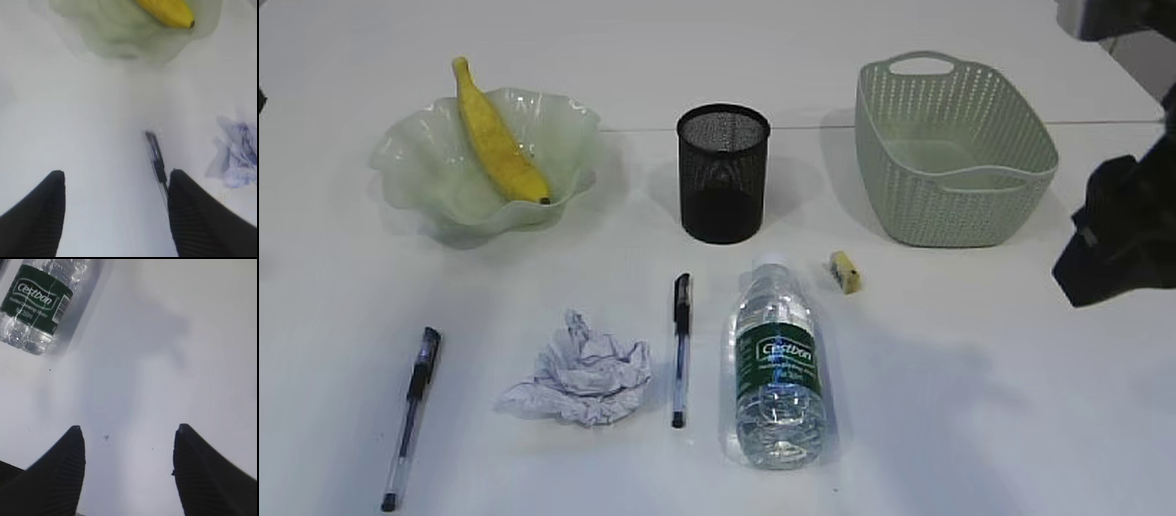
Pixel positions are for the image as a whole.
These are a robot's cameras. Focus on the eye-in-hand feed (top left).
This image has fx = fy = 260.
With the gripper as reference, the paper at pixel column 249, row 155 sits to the right.
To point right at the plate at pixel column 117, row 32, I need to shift 0.3 centimeters to the right and 5.5 centimeters up.
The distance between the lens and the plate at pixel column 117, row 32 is 35.0 centimeters.
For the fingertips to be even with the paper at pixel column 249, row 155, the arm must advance 18.8 centimeters.
